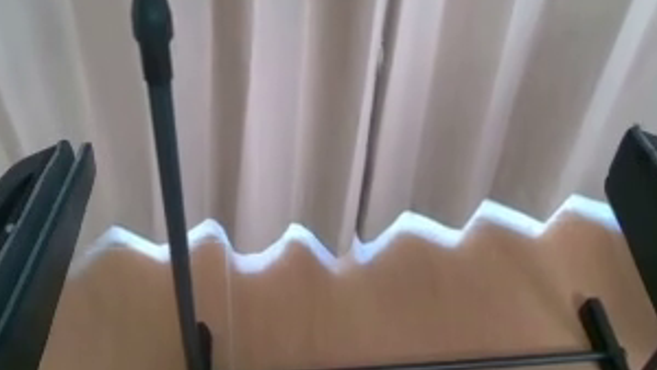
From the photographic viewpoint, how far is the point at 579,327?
4.641 ft

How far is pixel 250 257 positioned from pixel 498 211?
54.8cm

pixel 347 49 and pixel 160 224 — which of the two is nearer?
pixel 347 49

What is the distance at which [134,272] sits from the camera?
4.705 feet

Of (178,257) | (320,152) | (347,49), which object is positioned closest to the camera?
(178,257)

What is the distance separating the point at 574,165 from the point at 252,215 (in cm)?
64.2

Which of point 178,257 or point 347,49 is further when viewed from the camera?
point 347,49

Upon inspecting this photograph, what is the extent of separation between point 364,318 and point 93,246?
0.572 m

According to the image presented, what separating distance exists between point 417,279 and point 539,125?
387mm

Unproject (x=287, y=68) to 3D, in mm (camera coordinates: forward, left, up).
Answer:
(1169, 67, 190)

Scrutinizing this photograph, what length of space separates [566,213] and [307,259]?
597 mm

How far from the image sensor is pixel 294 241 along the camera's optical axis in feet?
4.976

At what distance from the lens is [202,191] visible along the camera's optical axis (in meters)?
1.365

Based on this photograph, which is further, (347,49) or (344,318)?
(344,318)

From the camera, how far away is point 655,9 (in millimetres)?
1258

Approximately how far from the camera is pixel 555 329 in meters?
1.407

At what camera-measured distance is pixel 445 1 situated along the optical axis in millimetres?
1151

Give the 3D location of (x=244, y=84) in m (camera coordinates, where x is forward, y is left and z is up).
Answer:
(1.136, 0.135, 0.161)

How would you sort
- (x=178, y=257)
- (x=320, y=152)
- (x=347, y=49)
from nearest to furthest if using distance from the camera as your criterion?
(x=178, y=257)
(x=347, y=49)
(x=320, y=152)

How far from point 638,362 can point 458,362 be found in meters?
0.346

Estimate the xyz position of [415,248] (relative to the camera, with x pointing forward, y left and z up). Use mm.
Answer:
(1528, -181, -133)

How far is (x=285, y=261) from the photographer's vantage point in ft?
4.863

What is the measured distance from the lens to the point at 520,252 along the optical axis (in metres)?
1.535
